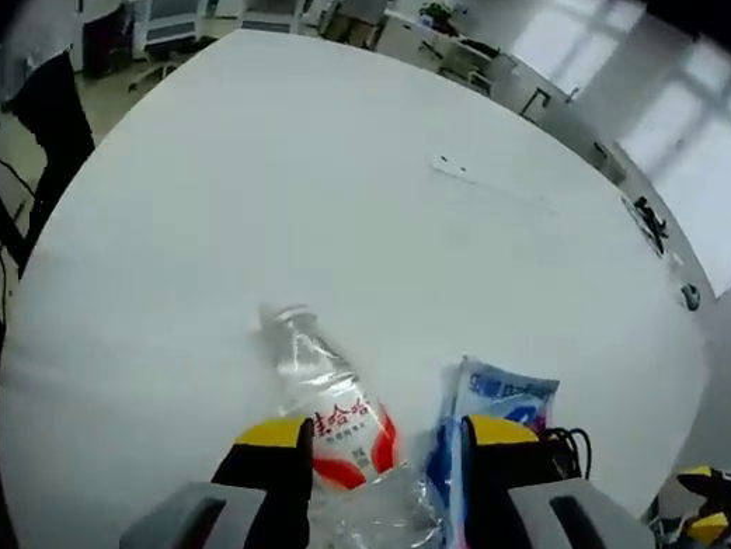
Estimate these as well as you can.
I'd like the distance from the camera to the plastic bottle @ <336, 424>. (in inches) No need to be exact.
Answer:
It's roughly 5 inches from the lens.
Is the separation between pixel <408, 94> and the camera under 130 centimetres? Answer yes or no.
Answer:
Yes
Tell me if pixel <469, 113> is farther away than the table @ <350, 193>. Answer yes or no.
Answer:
Yes
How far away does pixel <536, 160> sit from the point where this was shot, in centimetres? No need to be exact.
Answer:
About 62 centimetres from the camera.
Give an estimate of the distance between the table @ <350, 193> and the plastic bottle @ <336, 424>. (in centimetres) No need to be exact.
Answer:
I get 23 centimetres.
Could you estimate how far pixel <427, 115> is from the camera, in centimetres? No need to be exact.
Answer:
50 centimetres from the camera.
